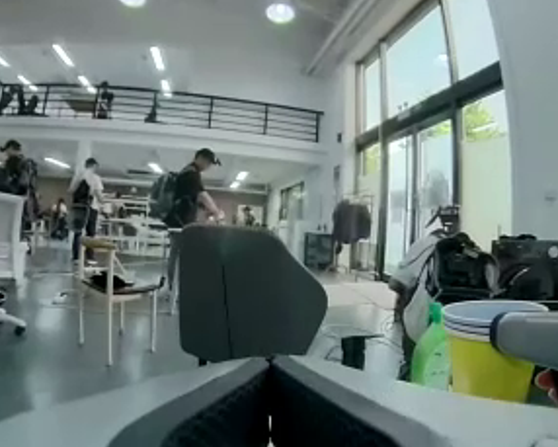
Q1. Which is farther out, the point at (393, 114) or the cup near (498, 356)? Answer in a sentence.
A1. Ranking the point at (393, 114) and the cup near (498, 356) by depth, the farther comes out as the point at (393, 114).

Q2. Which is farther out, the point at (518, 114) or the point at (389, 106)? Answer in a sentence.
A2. Ranking the point at (518, 114) and the point at (389, 106) by depth, the farther comes out as the point at (389, 106).

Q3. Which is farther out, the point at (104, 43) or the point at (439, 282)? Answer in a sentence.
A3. Ranking the point at (104, 43) and the point at (439, 282) by depth, the farther comes out as the point at (104, 43).

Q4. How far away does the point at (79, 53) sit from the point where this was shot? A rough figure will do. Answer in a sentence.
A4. The distance between the camera and the point at (79, 53) comes out to 5.1 meters.

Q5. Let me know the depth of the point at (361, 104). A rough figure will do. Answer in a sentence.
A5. Seen from the camera, the point at (361, 104) lies at a depth of 5.4 meters.

